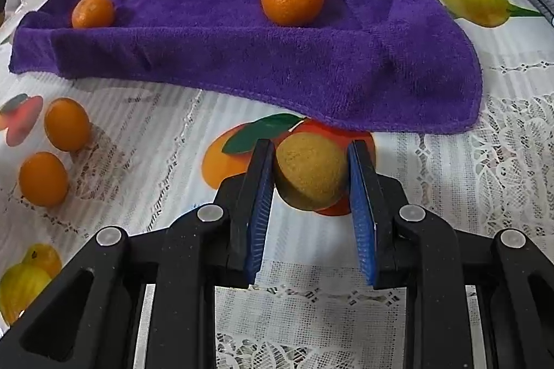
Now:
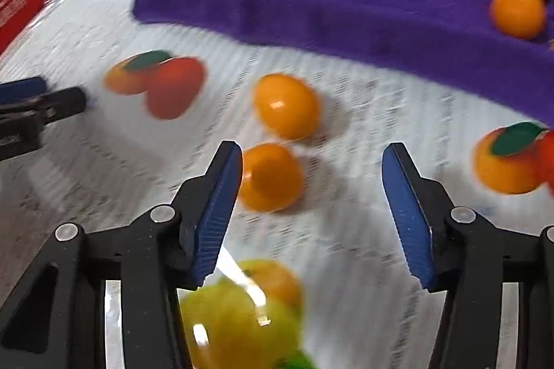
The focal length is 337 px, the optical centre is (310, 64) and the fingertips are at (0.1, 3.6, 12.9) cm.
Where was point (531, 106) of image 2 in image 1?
[290, 95]
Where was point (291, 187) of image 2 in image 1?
[51, 184]
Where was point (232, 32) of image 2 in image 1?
[57, 72]
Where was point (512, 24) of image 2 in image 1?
[276, 11]
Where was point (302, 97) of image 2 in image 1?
[72, 115]
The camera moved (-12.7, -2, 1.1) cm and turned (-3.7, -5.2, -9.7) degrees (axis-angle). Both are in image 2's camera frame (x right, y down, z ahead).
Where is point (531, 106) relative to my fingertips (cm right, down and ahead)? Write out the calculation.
In image 1: (290, 95)
Lens distortion: too large to triangulate
Depth by eye ≈ 16.2 cm
Right of the camera ≈ 12.6 cm
Down from the camera ≈ 2.4 cm
From the fingertips = (right, down, depth) − fingertips = (12.6, 2.4, 16.2) − (0.1, 3.6, 12.9) = (12.5, -1.2, 3.3) cm
Between the fingers? no
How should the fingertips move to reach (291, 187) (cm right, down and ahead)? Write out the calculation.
In image 1: (51, 184)
Lens distortion: too large to triangulate
Depth by eye ≈ 13.7 cm
Right of the camera ≈ -0.8 cm
Down from the camera ≈ 5.2 cm
From the fingertips = (right, down, depth) − fingertips = (-0.8, 5.2, 13.7) − (0.1, 3.6, 12.9) = (-0.9, 1.6, 0.8) cm
Between the fingers? maybe
